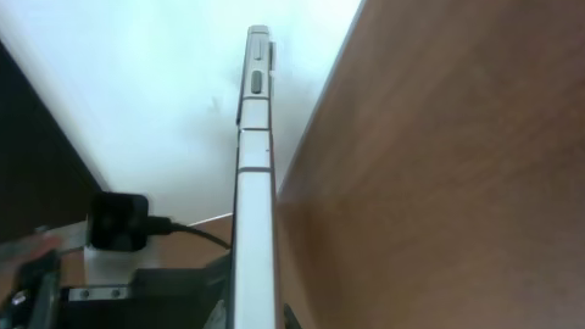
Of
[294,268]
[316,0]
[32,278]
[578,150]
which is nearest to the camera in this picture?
[32,278]

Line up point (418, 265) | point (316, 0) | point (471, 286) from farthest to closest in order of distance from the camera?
point (418, 265)
point (316, 0)
point (471, 286)

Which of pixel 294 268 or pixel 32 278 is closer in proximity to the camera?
pixel 32 278

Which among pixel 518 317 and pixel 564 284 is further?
pixel 518 317

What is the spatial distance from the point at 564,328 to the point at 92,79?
0.504 meters

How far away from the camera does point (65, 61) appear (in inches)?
15.70

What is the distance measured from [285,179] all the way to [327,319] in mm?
323

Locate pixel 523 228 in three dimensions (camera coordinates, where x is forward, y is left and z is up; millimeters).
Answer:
(326, -182, -51)

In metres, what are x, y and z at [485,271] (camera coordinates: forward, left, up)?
(0.377, -0.178, -0.099)

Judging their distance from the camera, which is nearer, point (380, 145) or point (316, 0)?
point (316, 0)

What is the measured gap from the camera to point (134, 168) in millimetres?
665

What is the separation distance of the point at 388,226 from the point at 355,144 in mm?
121

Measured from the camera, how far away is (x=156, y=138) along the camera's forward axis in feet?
1.959

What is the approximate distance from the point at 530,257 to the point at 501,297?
0.195ft

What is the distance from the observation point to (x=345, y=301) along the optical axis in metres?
0.733

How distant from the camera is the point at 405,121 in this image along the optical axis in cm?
44.2

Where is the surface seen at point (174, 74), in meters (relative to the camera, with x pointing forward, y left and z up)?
(0.478, 0.145, 0.110)

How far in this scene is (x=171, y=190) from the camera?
2.626ft

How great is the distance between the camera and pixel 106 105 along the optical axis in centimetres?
48.6

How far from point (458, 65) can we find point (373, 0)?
0.471ft

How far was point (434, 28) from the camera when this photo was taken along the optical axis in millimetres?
371

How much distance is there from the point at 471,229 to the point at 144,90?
1.310 ft

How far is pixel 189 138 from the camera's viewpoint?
24.80 inches
